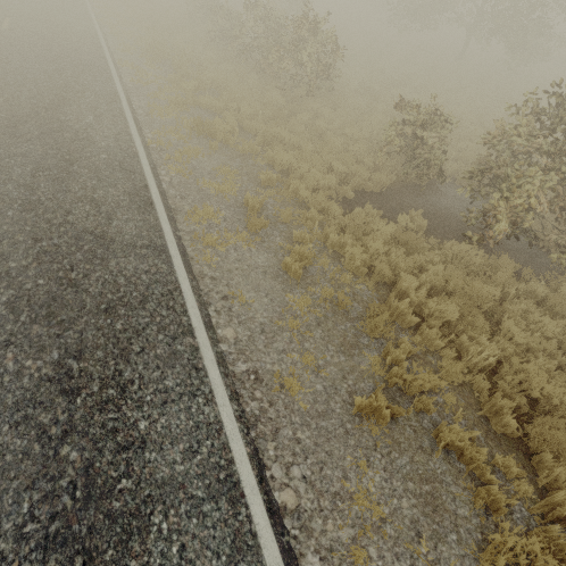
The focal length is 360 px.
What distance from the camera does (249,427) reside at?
15.4 feet

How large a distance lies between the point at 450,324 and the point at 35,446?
671 centimetres

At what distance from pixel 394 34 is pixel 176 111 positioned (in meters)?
30.1

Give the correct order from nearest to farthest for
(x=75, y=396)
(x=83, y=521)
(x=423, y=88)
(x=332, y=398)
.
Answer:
(x=83, y=521), (x=75, y=396), (x=332, y=398), (x=423, y=88)

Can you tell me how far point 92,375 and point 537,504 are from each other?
575 cm

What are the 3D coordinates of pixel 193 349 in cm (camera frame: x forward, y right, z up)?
(515, -129, -94)

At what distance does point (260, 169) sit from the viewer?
9797mm

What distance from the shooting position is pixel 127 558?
11.0 ft

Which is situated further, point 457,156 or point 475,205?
point 457,156

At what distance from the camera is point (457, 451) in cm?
518

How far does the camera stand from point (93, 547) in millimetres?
3335

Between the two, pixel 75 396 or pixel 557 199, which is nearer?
pixel 75 396

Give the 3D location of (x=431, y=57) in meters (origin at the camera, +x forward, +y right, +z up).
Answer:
(27.54, 10.96, 16.92)

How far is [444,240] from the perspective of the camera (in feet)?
30.2

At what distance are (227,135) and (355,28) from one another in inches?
1095

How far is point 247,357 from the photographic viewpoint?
547 cm

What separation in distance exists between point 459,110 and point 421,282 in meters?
13.5

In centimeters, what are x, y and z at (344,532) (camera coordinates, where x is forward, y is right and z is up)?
(421, 66, -273)

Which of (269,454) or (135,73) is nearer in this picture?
(269,454)

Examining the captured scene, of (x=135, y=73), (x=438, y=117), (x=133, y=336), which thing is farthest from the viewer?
(x=135, y=73)

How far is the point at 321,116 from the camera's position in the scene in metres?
13.7

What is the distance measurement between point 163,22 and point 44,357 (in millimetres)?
21385
